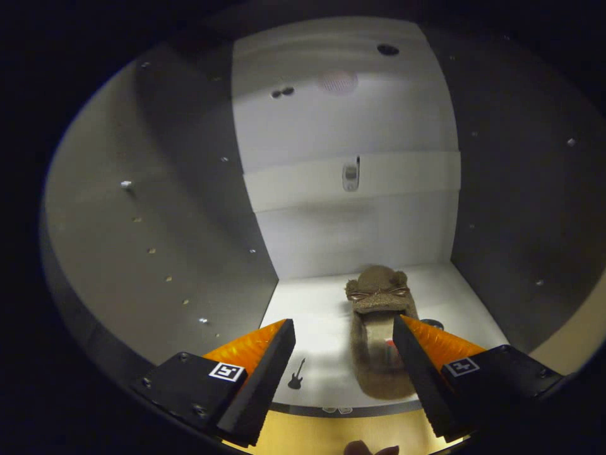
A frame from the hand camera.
est. distance the white cross rail @ [414, 176] to the open shoe cabinet @ [351, 126] ... 125 mm
est. distance the point at [232, 229] to the small guitar sticker @ [295, 378] ... 233 mm
est. distance the point at [329, 324] to the point at [468, 218] ... 277 mm
est. distance the point at [338, 274] to the point at [293, 277] ... 87 mm
est. distance the point at [392, 105] to the point at [445, 182] ... 158 mm
